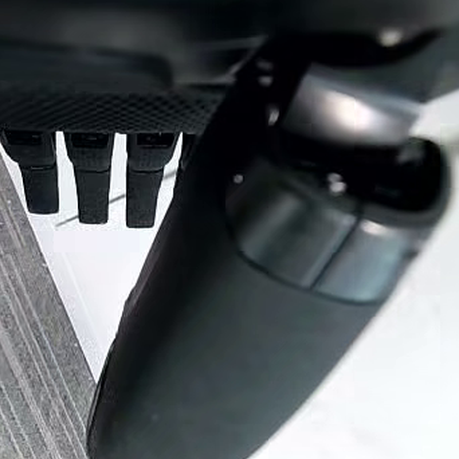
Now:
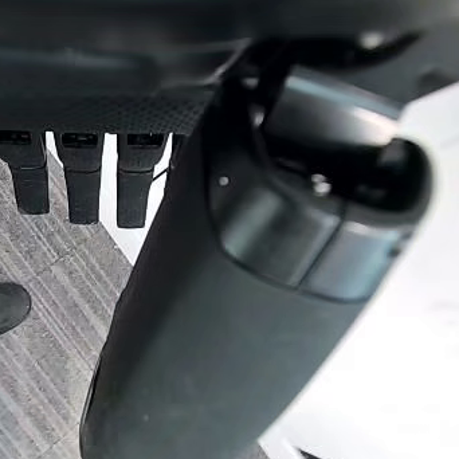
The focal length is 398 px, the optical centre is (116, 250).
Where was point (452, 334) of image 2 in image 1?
[320, 438]
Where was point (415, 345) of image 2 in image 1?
[287, 438]
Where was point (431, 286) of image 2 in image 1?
hidden
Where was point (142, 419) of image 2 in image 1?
on the gripper
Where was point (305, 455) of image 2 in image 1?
out of view
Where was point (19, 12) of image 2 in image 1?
on the gripper
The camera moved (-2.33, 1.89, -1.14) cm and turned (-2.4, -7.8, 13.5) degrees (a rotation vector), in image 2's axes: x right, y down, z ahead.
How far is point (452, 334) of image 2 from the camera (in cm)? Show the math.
Same point in image 1: (320, 438)
Lens distortion: small
Corrected for the turn = (320, 438) rotated by (2.4, 7.8, -13.5) degrees = (430, 371)
Parallax in y = 371 − 334 = 37 px
Pixels from centre = 371 − 250 = 121 px
Depth = (focal length × move down − pixels from centre × move ahead) ÷ parallax = (398 × 1.89 − 121 × (-1.14)) ÷ 37 = (752.22 − (-137.94)) ÷ 37 = 890.16 ÷ 37 = 24.1 cm
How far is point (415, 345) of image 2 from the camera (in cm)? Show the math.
Same point in image 1: (287, 438)
Lens distortion: small
Corrected for the turn = (287, 438) rotated by (2.4, 7.8, -13.5) degrees = (393, 378)
Parallax in y = 378 − 345 = 33 px
Pixels from centre = 378 − 250 = 128 px
Depth = (focal length × move down − pixels from centre × move ahead) ÷ parallax = (398 × 1.89 − 128 × (-1.14)) ÷ 33 = (752.22 − (-145.92)) ÷ 33 = 898.14 ÷ 33 = 27.2 cm
